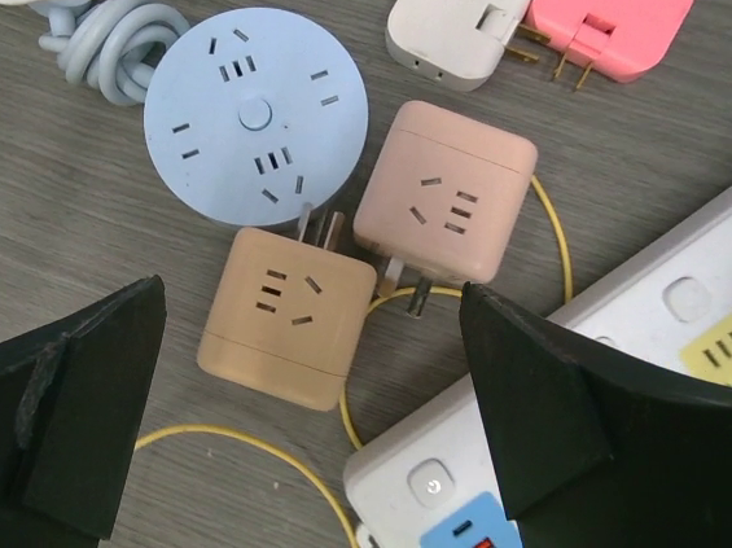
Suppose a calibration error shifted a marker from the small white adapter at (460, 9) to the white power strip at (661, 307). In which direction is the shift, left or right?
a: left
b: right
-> b
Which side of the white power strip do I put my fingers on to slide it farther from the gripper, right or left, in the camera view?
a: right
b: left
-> b
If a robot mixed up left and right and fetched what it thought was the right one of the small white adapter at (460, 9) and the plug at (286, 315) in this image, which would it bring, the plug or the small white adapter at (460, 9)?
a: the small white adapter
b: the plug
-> b
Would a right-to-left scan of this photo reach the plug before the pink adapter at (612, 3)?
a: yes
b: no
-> b
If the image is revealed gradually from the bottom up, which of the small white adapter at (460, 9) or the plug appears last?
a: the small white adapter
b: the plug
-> a
